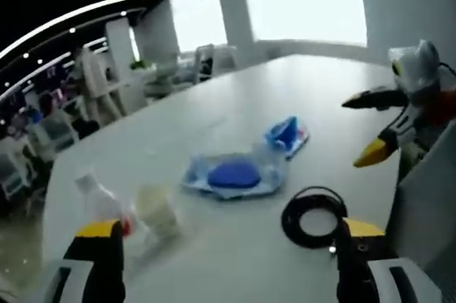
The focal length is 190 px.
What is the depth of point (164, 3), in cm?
373.3
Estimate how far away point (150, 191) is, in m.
0.289
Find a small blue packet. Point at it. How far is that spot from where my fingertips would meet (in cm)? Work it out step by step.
Where the fingertips would meet: at (224, 216), depth ≈ 12.4 cm
Small blue packet: at (229, 176), depth ≈ 38.8 cm
Forward = object depth - fingertip depth = 38.8 - 12.4 = 26.4 cm
Right of the fingertips ≈ 0.6 cm
Down from the fingertips ≈ 1.8 cm
Distance = sqrt(forward^2 + right^2 + down^2) = sqrt(26.4^2 + 0.6^2 + 1.8^2) = 26.5 cm
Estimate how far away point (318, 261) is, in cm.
21.0
